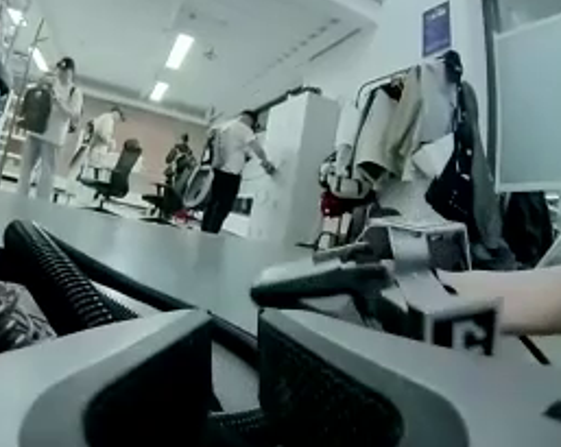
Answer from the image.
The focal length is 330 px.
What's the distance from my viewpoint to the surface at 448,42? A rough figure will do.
Maybe 7 ft.
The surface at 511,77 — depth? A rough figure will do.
Close to 7 ft.
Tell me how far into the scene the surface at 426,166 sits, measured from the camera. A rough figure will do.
7 ft, roughly.
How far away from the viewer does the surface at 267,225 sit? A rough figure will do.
The depth is 12 ft.
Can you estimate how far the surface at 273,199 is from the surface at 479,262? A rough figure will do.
They're about 7 ft apart.
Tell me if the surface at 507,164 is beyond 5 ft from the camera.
Yes
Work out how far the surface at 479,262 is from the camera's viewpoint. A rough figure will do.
Approximately 6 ft.
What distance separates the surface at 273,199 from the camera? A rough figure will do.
Close to 12 ft.
